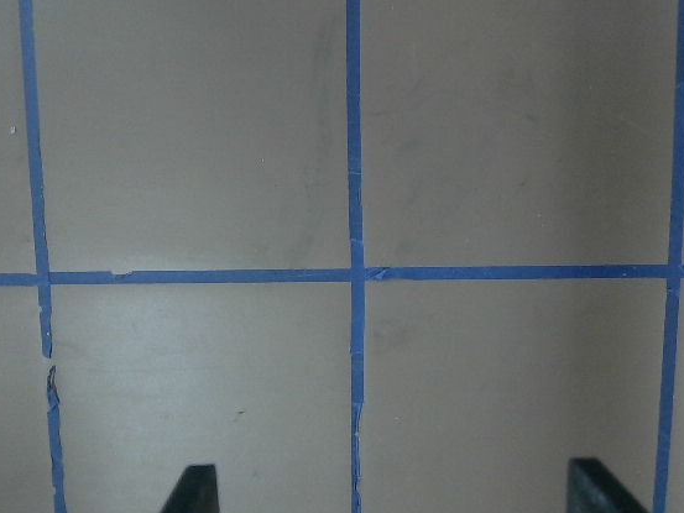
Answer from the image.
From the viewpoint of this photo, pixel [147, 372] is 0.456 m away.
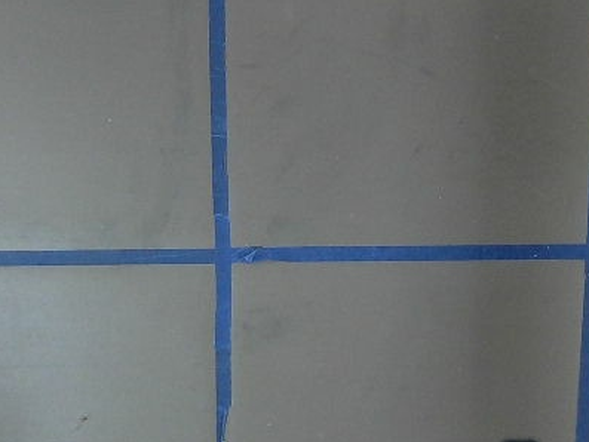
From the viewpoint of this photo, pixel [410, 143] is 0.442 m away.
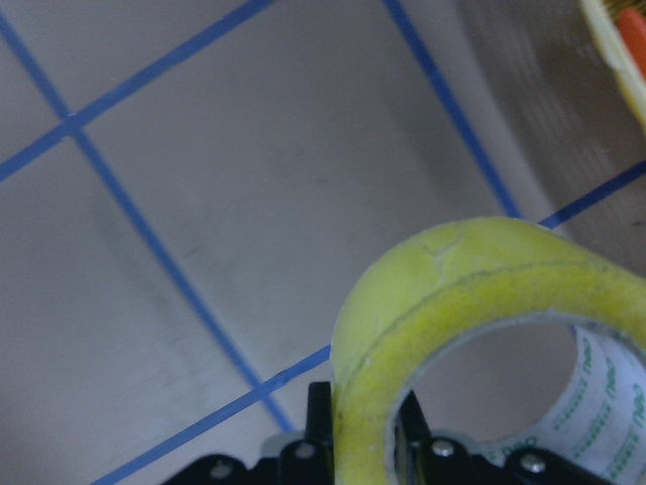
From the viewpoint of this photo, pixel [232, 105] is 0.332 m away.
